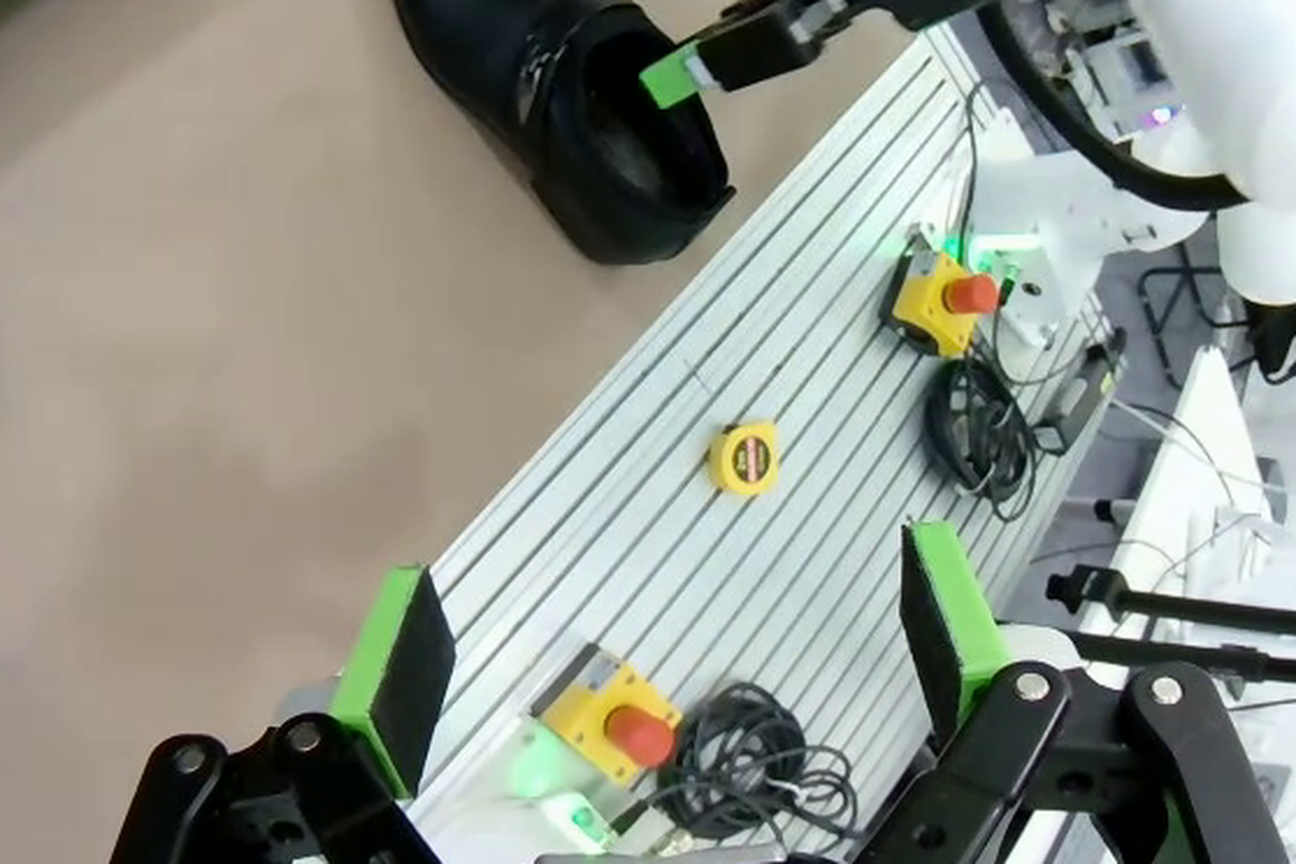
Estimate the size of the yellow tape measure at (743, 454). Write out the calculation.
Real span ≈ 6.0 cm
Opposite edges: (743, 423), (743, 495)
Apparent span = 495 - 423 = 72 px
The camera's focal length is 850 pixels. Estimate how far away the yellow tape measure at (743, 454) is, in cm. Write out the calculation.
Distance = focal length × real span / apparent span = 850 × 6.0 / 72 = 70.8 cm
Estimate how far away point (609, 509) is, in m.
0.65
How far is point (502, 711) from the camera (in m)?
0.59
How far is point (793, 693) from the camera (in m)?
0.74
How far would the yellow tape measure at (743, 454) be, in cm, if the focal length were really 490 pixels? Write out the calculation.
Distance = focal length × real span / apparent span = 490 × 6.0 / 72 = 40.8 cm
